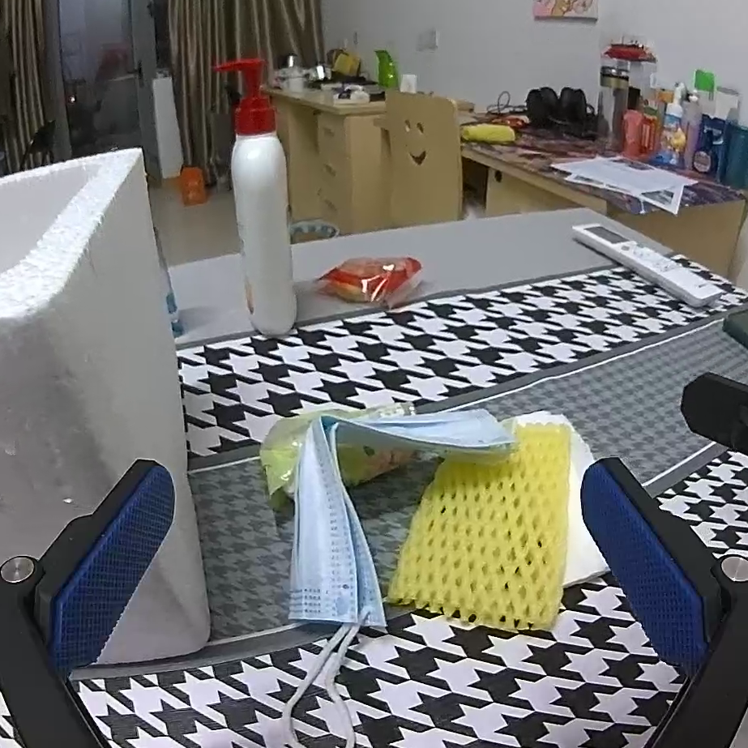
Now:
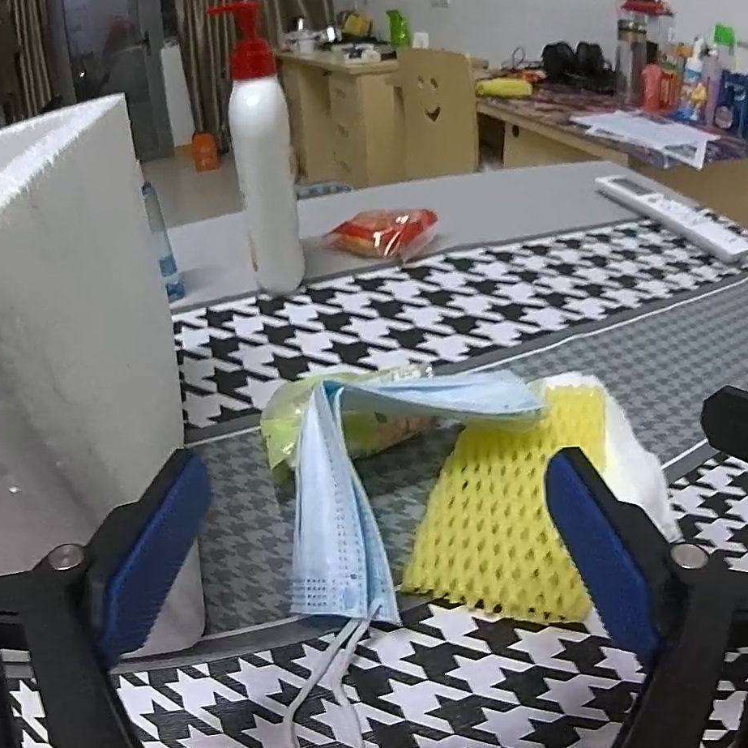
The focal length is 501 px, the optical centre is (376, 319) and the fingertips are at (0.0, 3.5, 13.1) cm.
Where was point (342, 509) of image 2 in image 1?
[336, 528]
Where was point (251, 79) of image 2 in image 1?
[253, 134]
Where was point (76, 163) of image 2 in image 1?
[115, 220]
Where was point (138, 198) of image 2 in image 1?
[152, 245]
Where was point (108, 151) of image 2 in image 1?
[134, 206]
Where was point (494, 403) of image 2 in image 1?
[470, 439]
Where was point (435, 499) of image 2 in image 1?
[416, 523]
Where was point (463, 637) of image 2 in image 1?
[442, 642]
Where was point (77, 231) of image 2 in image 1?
[123, 281]
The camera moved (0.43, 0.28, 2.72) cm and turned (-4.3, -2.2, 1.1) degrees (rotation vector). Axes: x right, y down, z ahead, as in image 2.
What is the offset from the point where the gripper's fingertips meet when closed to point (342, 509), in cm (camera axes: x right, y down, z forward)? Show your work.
Same point in image 1: (336, 528)
Lens distortion: too large to triangulate
Depth ≈ 16.0 cm
Right of the camera ≈ -1.1 cm
Down from the camera ≈ 6.4 cm
Offset = (right, down, depth) - fingertips = (-1.1, 6.4, 16.0) - (0.0, 3.5, 13.1) = (-1.1, 2.9, 2.9) cm
Would closing now pinch that exact spot? no
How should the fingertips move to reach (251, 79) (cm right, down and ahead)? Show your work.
Same point in image 1: (253, 134)
Lens distortion: too large to triangulate
Depth ≈ 28.0 cm
Right of the camera ≈ -7.8 cm
Down from the camera ≈ -15.0 cm
Offset = (right, down, depth) - fingertips = (-7.8, -15.0, 28.0) - (0.0, 3.5, 13.1) = (-7.8, -18.5, 14.9) cm
Would closing now pinch that exact spot? no
